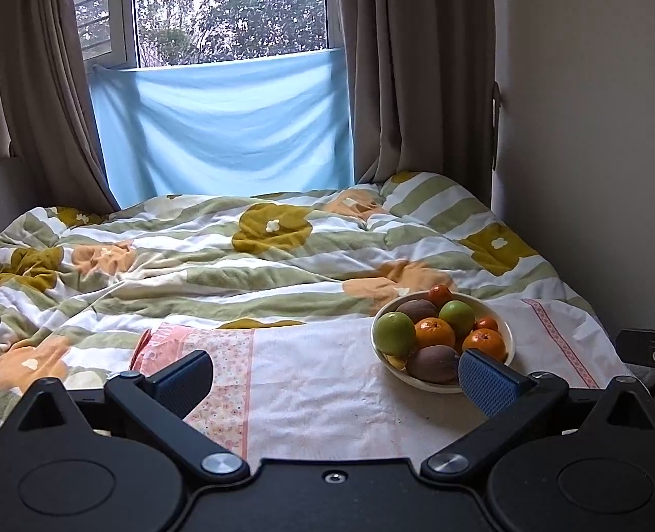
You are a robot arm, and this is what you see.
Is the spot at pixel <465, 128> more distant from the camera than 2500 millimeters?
no
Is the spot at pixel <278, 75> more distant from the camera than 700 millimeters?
yes
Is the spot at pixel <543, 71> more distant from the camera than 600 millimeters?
yes
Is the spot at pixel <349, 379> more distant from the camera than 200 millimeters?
yes
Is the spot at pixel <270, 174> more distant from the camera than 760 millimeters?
yes
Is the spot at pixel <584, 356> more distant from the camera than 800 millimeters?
no
